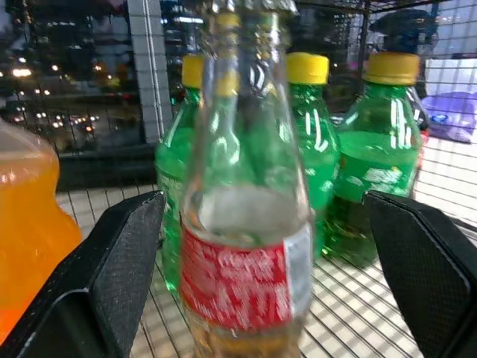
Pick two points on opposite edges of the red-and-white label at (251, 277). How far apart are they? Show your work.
Physical size ~ 5.3 cm
Endpoints: (182, 279), (310, 276)
Apparent size = sqrt((310 - 182)**2 + (279 - 276)**2) = 128 px
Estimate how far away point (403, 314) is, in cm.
7.8
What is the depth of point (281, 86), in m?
0.11
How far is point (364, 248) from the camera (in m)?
0.25
